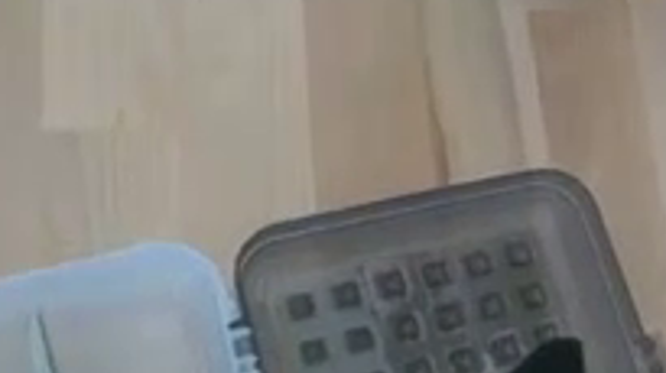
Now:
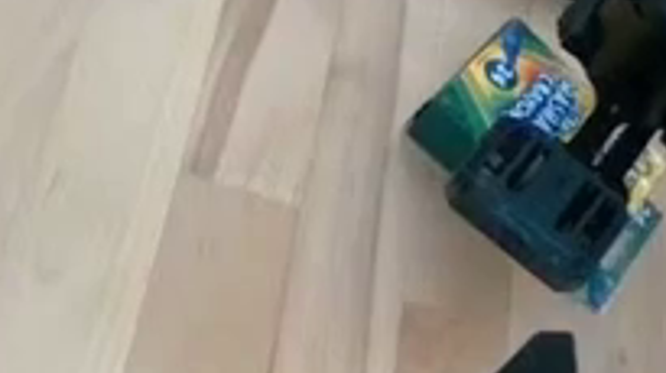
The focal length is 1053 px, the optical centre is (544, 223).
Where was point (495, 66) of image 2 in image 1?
out of view
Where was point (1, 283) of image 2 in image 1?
[189, 77]
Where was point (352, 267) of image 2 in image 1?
out of view
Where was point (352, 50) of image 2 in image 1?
out of view
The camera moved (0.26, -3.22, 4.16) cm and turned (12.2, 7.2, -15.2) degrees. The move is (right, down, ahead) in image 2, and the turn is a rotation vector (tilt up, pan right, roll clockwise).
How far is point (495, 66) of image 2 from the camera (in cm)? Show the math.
In image 1: out of view, so can't triangulate
Estimated depth ≈ 45.3 cm
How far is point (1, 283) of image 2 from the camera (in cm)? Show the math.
In image 1: (189, 77)
Lens distortion: small
Corrected for the turn = (189, 77) rotated by (-12.2, -7.2, 15.2) degrees = (66, 189)
Shift in y = 189 − 283 = -94 px
Pixels from centre = 189 − 223 = -34 px
Depth = (focal length × move down − pixels from centre × move ahead) ÷ shift = (1053 × (-3.22) − (-34) × 4.16) ÷ (-94) = (-3390.66 − (-141.44)) ÷ (-94) = -3249.22 ÷ (-94) = 34.6 cm
